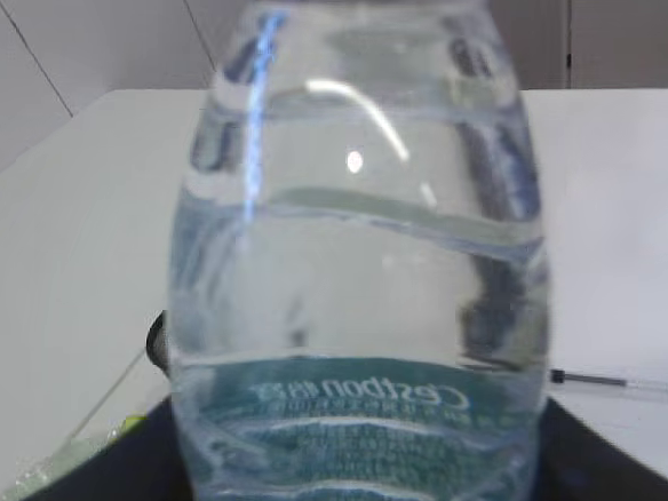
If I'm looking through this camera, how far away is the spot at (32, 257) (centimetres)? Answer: I'd say 77.5 cm.
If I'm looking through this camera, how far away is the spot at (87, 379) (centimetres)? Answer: I'd say 58.4 cm.
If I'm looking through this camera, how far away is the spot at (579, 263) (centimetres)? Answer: I'd say 52.0 cm.
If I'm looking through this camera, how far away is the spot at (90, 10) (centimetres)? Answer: I'd say 106.6 cm.
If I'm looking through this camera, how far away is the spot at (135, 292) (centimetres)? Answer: I'd say 66.5 cm.
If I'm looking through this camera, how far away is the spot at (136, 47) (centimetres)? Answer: I'd say 116.2 cm.
